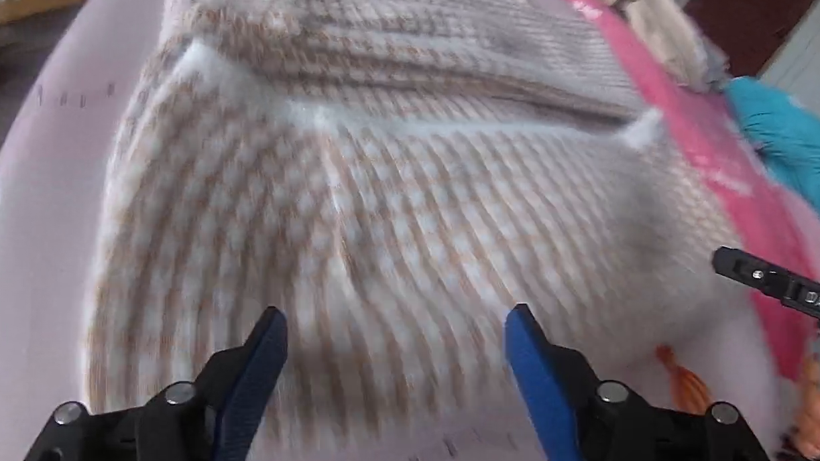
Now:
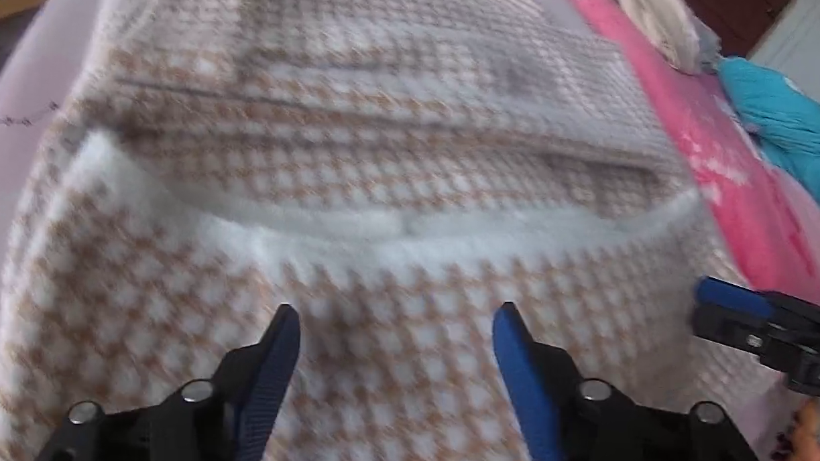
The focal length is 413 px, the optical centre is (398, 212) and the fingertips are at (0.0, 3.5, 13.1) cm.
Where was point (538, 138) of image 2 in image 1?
[529, 84]
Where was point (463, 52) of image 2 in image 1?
[466, 24]
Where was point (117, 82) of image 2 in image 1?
[204, 32]
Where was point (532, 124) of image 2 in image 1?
[524, 73]
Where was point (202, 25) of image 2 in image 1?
out of view
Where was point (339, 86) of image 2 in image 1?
[378, 40]
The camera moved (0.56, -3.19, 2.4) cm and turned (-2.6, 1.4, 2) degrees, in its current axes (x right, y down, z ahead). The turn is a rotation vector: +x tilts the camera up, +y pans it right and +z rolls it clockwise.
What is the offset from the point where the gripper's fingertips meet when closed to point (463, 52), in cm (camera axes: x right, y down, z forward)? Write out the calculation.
In image 1: (466, 24)
Lens distortion: too large to triangulate
Depth ≈ 24.0 cm
Right of the camera ≈ 4.0 cm
Down from the camera ≈ -9.9 cm
Offset = (right, down, depth) − fingertips = (4.0, -9.9, 24.0) − (0.0, 3.5, 13.1) = (4.0, -13.4, 10.9) cm
Would the fingertips close on that exact spot? no
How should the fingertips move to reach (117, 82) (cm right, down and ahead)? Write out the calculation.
In image 1: (204, 32)
Lens distortion: too large to triangulate
Depth ≈ 14.2 cm
Right of the camera ≈ -12.2 cm
Down from the camera ≈ -5.7 cm
Offset = (right, down, depth) − fingertips = (-12.2, -5.7, 14.2) − (0.0, 3.5, 13.1) = (-12.2, -9.2, 1.1) cm
Would the fingertips close on that exact spot? no
